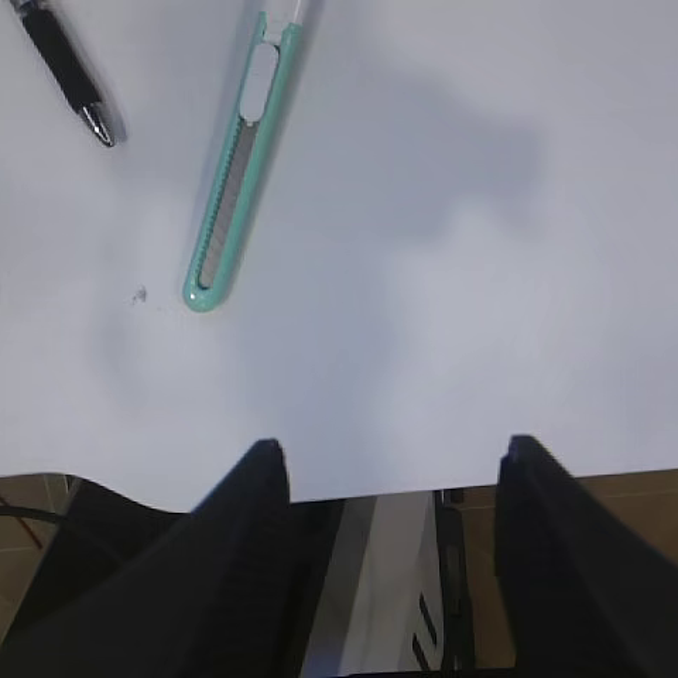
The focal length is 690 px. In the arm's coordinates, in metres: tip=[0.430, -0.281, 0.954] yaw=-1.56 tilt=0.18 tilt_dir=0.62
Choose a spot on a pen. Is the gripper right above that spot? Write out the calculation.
Pen: at (44, 28)
Spot straight below the gripper: (424, 263)
Error right in the picture: about -0.143 m
Error up in the picture: about 0.087 m
Picture right, in the arm's axes = (cos(yaw), sin(yaw)) = (cos(-1.56), sin(-1.56)) = (0.011, -1.000)
Picture up, in the arm's axes = (-sin(yaw), cos(yaw)) = (1.000, 0.011)
Move = error right * picture right + error up * picture up = -0.143 * (0.011, -1.000) + 0.087 * (1.000, 0.011) = (0.085, 0.144) m
New position = tip + move = (0.430, -0.281) + (0.085, 0.144) = (0.515, -0.137) m
Length of the move = sqrt(0.085^2 + 0.144^2) = 0.167 m
Lined up (within 0.02 m)? 0.167 >= 0.02, so no
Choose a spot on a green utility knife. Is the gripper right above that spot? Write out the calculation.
Green utility knife: at (222, 232)
Spot straight below the gripper: (424, 263)
Error right in the picture: about -0.079 m
Error up in the picture: about 0.013 m
Picture right, in the arm's axes = (cos(yaw), sin(yaw)) = (cos(-1.56), sin(-1.56)) = (0.011, -1.000)
Picture up, in the arm's axes = (-sin(yaw), cos(yaw)) = (1.000, 0.011)
Move = error right * picture right + error up * picture up = -0.079 * (0.011, -1.000) + 0.013 * (1.000, 0.011) = (0.012, 0.079) m
New position = tip + move = (0.430, -0.281) + (0.012, 0.079) = (0.442, -0.202) m
Length of the move = sqrt(0.012^2 + 0.079^2) = 0.080 m
Lined up (within 0.02 m)? 0.080 >= 0.02, so no
